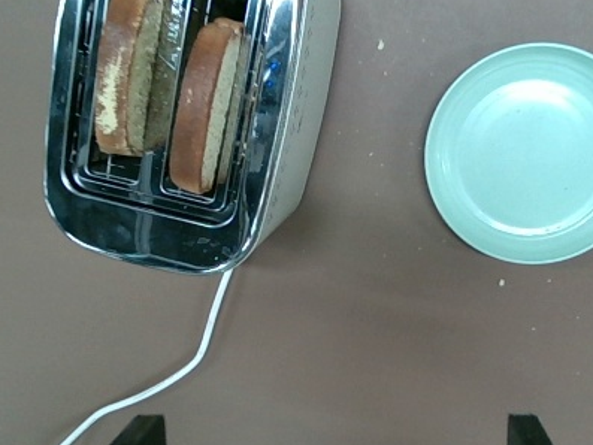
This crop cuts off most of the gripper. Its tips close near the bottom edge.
Question: Where is the mint-green plate at column 538, row 153 relative to my fingertips, in my own frame?
[A] left 0.160 m / up 0.080 m / forward 0.378 m
[B] left 0.160 m / down 0.080 m / forward 0.378 m
[C] right 0.160 m / down 0.080 m / forward 0.378 m
[D] right 0.160 m / up 0.080 m / forward 0.378 m
Answer: [D] right 0.160 m / up 0.080 m / forward 0.378 m

